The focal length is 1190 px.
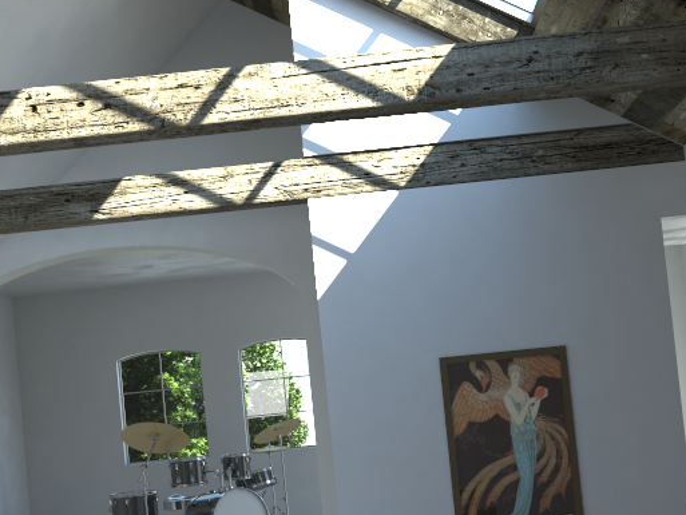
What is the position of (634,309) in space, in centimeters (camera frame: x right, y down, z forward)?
(169, 30, 687)

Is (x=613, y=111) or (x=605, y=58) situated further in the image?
(x=613, y=111)

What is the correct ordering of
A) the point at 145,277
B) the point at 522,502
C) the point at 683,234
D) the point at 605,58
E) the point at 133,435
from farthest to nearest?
1. the point at 145,277
2. the point at 133,435
3. the point at 683,234
4. the point at 522,502
5. the point at 605,58

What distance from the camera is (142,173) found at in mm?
8364

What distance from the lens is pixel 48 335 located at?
13.4 m

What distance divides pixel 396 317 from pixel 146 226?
226 cm

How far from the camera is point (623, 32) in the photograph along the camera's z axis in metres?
5.05

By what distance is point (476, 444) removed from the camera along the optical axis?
680 cm

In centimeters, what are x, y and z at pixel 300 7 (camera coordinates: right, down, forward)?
(-25, -147, 715)

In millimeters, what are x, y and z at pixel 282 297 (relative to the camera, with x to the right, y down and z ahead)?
(-680, 457, 13413)

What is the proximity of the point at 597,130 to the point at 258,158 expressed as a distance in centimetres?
246

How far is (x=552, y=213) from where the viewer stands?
695 centimetres

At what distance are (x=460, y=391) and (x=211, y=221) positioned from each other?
2397 millimetres

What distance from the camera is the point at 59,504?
13212 mm

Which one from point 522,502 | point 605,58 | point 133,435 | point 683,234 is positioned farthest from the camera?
point 133,435

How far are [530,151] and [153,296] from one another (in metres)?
7.30

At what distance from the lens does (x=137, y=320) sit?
44.1 feet

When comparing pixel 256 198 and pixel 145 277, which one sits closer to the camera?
pixel 256 198

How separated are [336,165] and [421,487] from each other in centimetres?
195

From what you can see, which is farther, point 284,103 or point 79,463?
point 79,463

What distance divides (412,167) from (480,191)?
425 millimetres

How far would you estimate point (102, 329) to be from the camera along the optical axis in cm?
1344

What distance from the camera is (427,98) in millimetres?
5049
